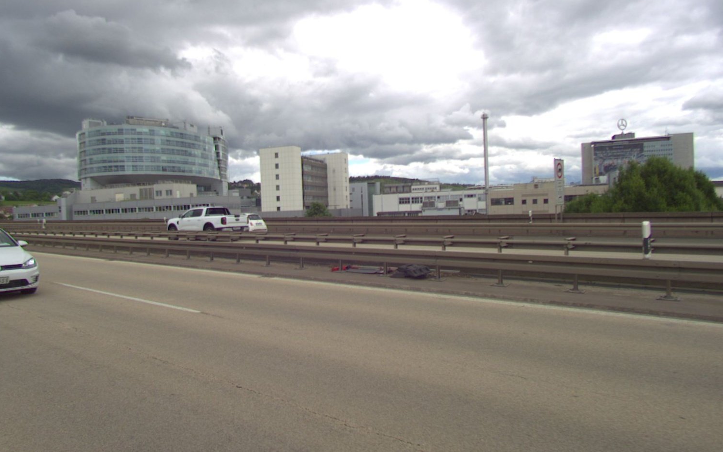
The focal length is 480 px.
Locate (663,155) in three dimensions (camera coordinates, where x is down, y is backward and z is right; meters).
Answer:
(-4.08, -30.47, 17.85)

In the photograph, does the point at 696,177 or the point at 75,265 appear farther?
the point at 696,177

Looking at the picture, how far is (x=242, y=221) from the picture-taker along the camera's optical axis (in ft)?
73.9

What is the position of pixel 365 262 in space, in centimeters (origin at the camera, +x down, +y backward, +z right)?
(90, -1231, 6)

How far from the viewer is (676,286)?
8.36 metres

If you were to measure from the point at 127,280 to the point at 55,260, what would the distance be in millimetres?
8370

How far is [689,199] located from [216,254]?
25.9 m

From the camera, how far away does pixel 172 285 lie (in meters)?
10.4

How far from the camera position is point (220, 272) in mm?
12732

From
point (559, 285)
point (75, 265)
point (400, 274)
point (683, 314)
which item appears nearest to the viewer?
point (683, 314)

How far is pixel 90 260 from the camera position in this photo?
16579 mm

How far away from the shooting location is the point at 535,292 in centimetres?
867

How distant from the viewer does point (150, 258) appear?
54.0 ft

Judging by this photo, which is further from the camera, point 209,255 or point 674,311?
point 209,255

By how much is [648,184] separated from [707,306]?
1006 inches

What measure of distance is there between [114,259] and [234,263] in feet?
20.2

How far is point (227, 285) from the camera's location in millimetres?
10347

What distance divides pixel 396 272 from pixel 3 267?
868cm

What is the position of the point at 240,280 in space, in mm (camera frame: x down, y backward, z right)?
(1238, -11068, -2850)

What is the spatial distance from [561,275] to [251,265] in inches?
318

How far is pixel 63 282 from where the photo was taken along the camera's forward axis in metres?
10.8

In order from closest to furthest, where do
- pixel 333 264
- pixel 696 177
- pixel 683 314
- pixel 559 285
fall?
pixel 683 314 → pixel 559 285 → pixel 333 264 → pixel 696 177
